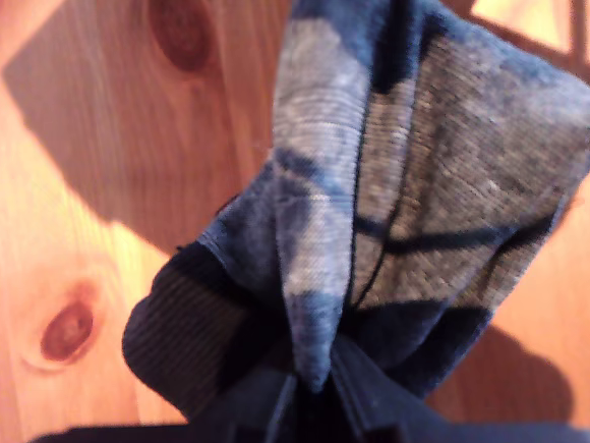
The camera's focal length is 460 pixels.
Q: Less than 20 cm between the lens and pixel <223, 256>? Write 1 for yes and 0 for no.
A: 1
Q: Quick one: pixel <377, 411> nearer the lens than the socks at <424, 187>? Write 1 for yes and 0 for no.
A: 1
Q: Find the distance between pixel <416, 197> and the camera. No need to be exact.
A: ~11 cm
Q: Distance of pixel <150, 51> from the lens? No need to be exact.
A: ~15 cm
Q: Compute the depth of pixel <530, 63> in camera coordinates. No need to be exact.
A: ~10 cm
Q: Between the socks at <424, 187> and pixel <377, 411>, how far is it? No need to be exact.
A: ~5 cm
